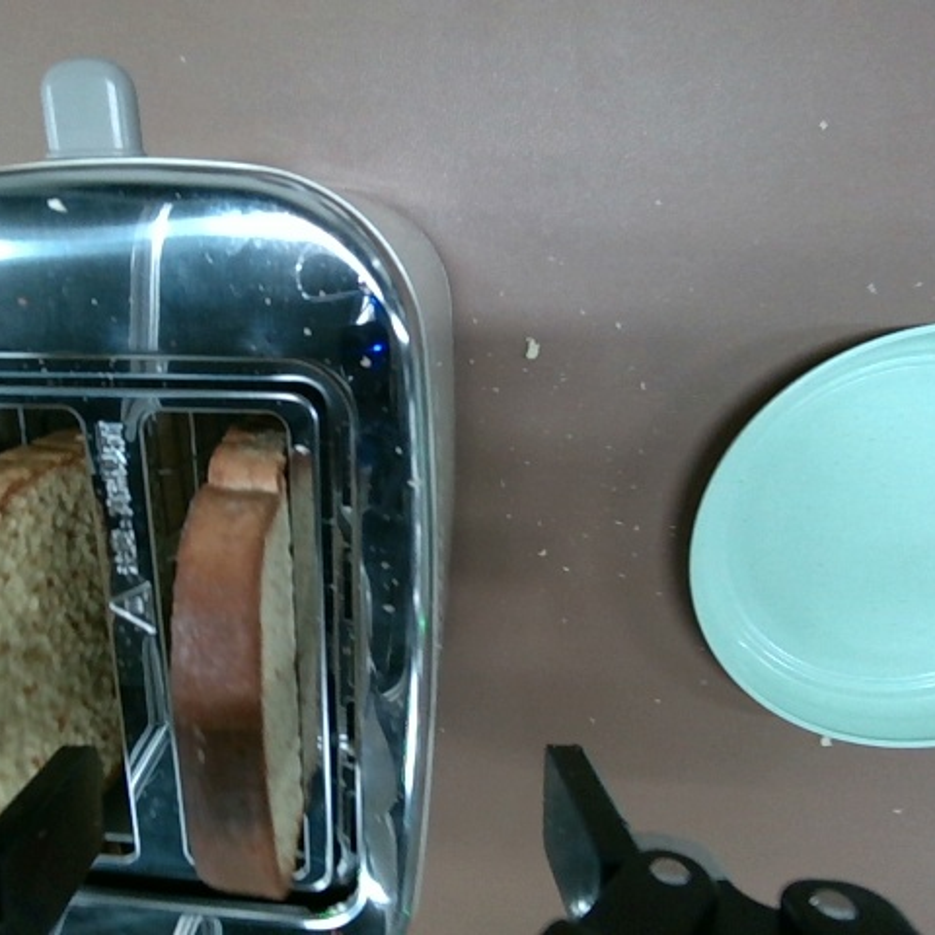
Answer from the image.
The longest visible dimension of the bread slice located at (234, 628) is 10.5 centimeters.
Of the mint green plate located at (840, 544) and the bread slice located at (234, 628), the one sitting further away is the mint green plate.
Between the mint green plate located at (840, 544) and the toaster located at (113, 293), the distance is 33.1 centimeters.
